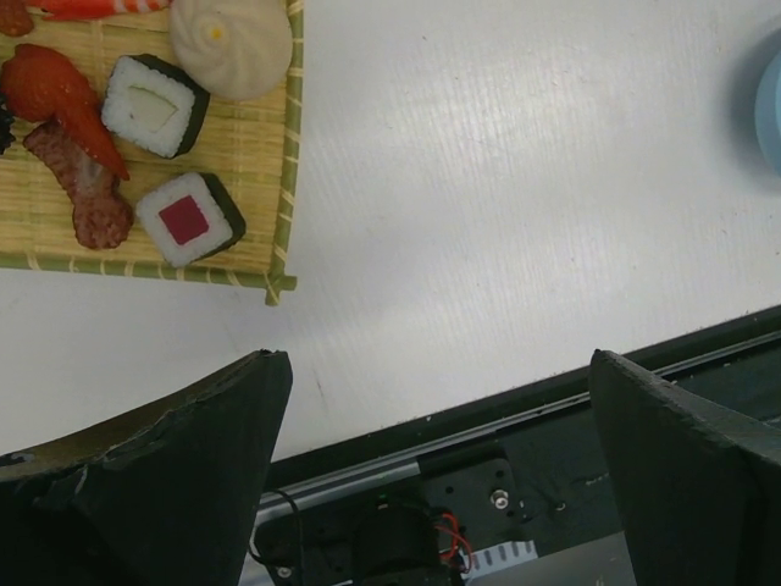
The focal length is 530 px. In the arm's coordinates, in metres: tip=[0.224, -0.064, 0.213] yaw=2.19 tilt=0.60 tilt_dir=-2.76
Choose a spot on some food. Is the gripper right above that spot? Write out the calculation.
Food: pixel (230, 33)
Where the gripper would land: (389, 236)
Offset right in the picture: about -0.075 m
Offset up in the picture: about 0.108 m
Picture right, in the arm's axes = (cos(yaw), sin(yaw)) = (cos(2.19), sin(2.19)) = (-0.580, 0.814)
Picture up, in the arm's axes = (-sin(yaw), cos(yaw)) = (-0.814, -0.580)
Move = offset right * picture right + offset up * picture up = -0.075 * (-0.580, 0.814) + 0.108 * (-0.814, -0.580) = (-0.044, -0.124) m
New position = tip + move = (0.224, -0.064) + (-0.044, -0.124) = (0.180, -0.188) m
Distance to move = sqrt((-0.044)^2 + (-0.124)^2) = 0.132 m
Lined up (within 0.02 m)? 0.132 >= 0.02, so no
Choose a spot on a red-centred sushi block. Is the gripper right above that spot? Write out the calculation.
Red-centred sushi block: pixel (187, 213)
Where the gripper would land: (389, 236)
Offset right in the picture: about -0.108 m
Offset up in the picture: about 0.022 m
Picture right, in the arm's axes = (cos(yaw), sin(yaw)) = (cos(2.19), sin(2.19)) = (-0.580, 0.814)
Picture up, in the arm's axes = (-sin(yaw), cos(yaw)) = (-0.814, -0.580)
Move = offset right * picture right + offset up * picture up = -0.108 * (-0.580, 0.814) + 0.022 * (-0.814, -0.580) = (0.045, -0.101) m
New position = tip + move = (0.224, -0.064) + (0.045, -0.101) = (0.269, -0.165) m
Distance to move = sqrt(0.045^2 + (-0.101)^2) = 0.111 m
Lined up (within 0.02 m)? 0.111 >= 0.02, so no
